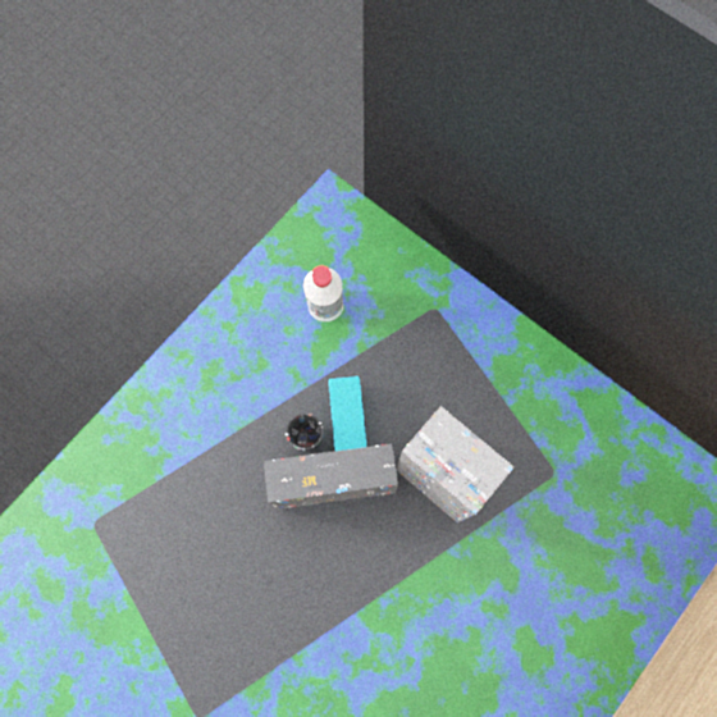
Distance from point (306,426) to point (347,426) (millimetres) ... 80
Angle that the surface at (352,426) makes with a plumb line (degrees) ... 90
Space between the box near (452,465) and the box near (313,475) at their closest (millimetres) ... 7
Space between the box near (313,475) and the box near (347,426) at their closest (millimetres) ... 8
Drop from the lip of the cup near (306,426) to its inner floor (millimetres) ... 66
